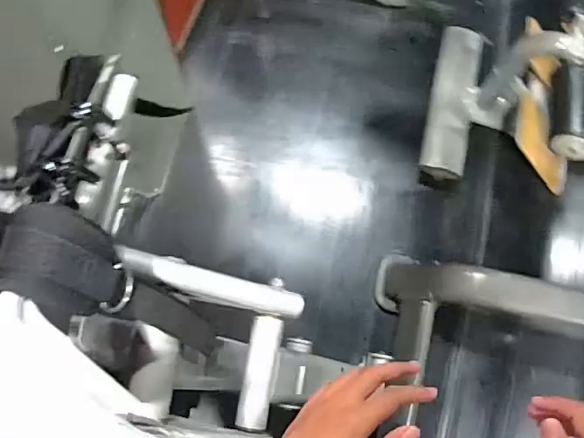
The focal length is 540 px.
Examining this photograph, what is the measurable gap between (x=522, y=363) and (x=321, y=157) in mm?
809

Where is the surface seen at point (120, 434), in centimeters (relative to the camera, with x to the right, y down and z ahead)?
(-13.9, 16.5, 38.5)

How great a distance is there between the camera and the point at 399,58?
5.026 ft

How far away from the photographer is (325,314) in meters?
1.388

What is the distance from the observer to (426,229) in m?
1.480

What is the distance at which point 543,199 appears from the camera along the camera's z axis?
1.475 meters

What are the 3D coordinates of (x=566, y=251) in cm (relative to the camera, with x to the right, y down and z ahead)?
(80.6, 7.9, 143.7)

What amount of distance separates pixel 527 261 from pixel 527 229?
0.095 meters

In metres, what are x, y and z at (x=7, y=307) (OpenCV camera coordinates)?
(-0.246, 0.068, 0.411)

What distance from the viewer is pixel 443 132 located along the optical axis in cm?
147.1

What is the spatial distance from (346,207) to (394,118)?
0.314m

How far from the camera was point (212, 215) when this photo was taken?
1478mm

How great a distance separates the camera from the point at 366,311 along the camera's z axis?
1398 mm

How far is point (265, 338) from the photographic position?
0.649m

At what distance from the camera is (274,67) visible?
5.223 feet

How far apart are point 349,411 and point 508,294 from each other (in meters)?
1.042
